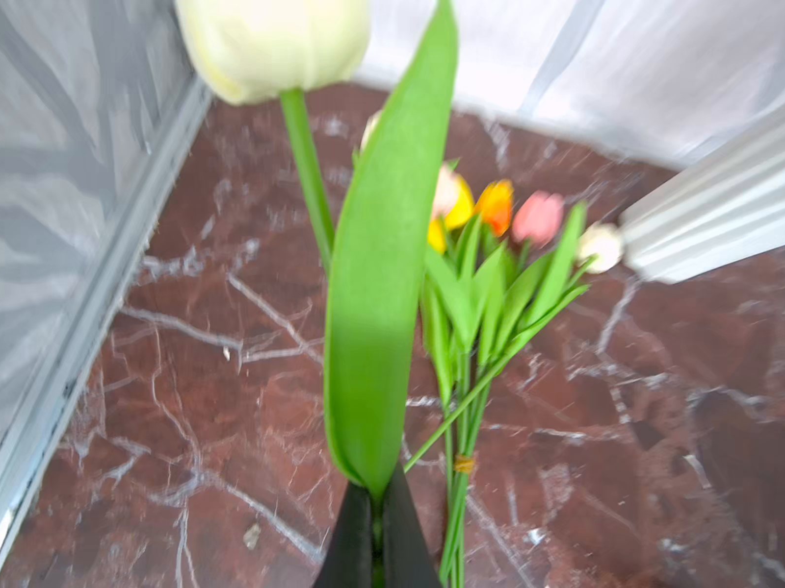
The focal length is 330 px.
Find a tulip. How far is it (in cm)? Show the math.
Position in the image: (536, 221)
Endpoints: (531, 243), (545, 192)
Size in the image = sqrt((545 - 531)^2 + (243 - 192)^2) = 53 px
Physical size: about 4.7 cm
Distance from the camera = focal length * physical size / size in the image = 330 * 4.7 / 53 = 29.3 cm
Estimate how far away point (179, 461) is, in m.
0.251
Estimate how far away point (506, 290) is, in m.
0.290
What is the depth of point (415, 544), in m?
0.065
